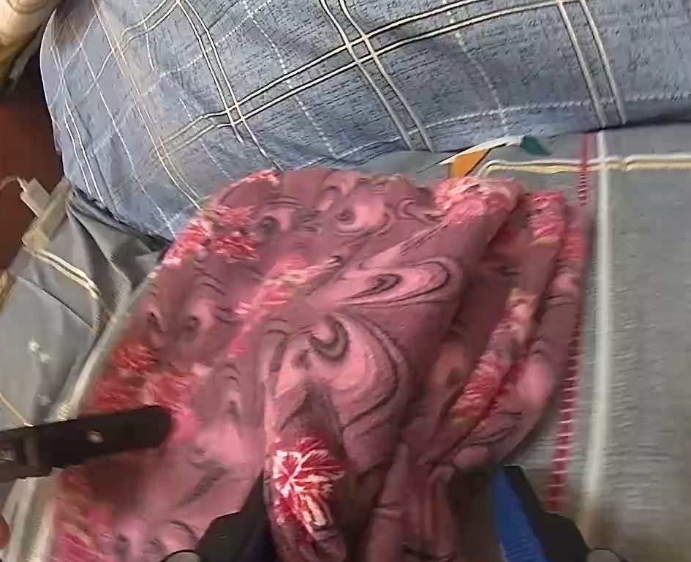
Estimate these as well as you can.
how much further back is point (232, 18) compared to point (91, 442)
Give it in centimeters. 19.1 centimeters.
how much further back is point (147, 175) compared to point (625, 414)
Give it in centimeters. 39.1 centimeters.
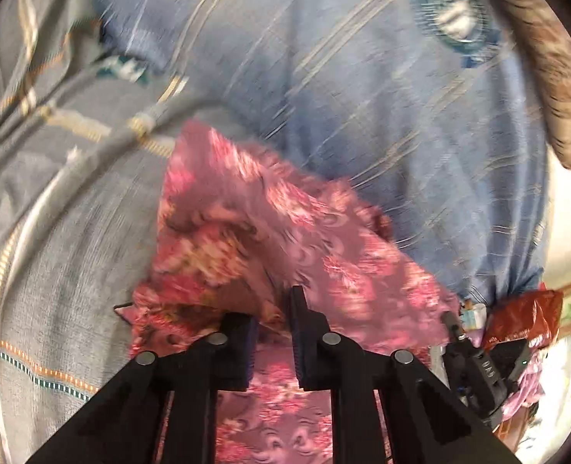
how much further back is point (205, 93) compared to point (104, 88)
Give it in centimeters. 8.1 centimeters.
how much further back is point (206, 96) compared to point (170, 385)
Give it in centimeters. 18.9 centimeters.
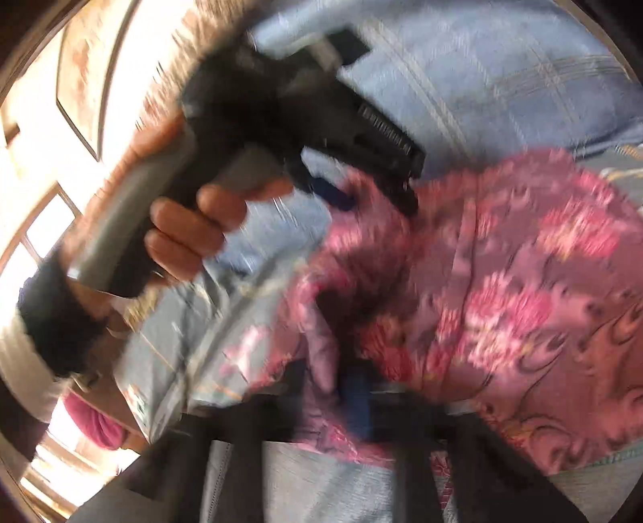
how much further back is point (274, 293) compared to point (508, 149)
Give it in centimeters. 20.2 centimeters.
